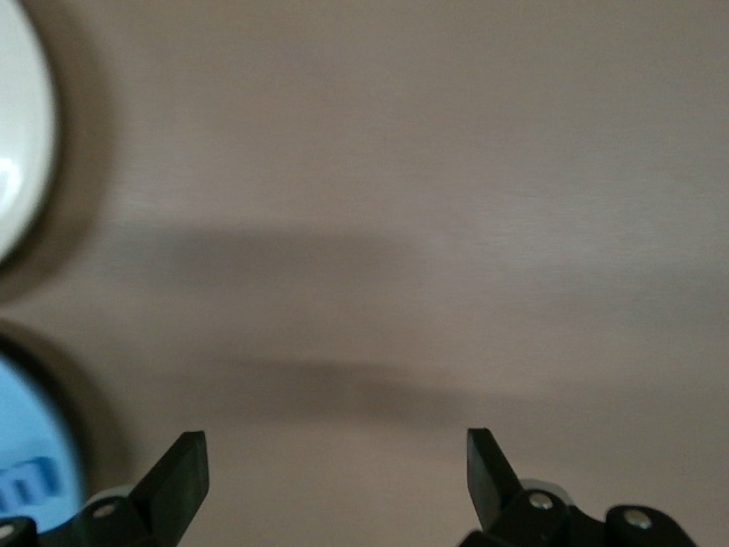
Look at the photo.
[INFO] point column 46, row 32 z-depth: 22.9 centimetres
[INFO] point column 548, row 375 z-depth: 23.4 centimetres
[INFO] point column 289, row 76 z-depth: 22.7 centimetres
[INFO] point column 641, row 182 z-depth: 22.5 centimetres
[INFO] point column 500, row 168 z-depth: 22.7 centimetres
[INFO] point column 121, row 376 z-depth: 24.1 centimetres
